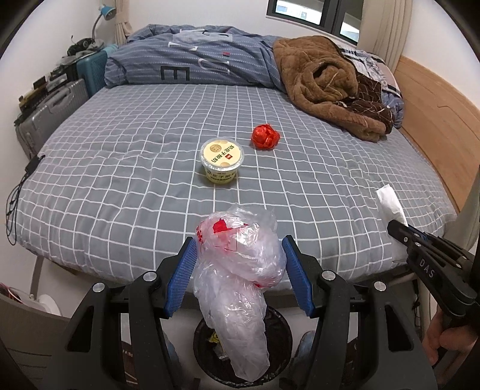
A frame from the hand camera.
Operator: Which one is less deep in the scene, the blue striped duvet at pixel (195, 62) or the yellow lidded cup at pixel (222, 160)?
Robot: The yellow lidded cup
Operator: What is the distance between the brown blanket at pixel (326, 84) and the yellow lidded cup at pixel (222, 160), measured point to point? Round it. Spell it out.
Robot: Seventy centimetres
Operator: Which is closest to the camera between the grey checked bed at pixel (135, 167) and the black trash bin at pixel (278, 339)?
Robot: The grey checked bed
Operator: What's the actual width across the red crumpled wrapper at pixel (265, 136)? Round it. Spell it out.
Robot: Seven centimetres
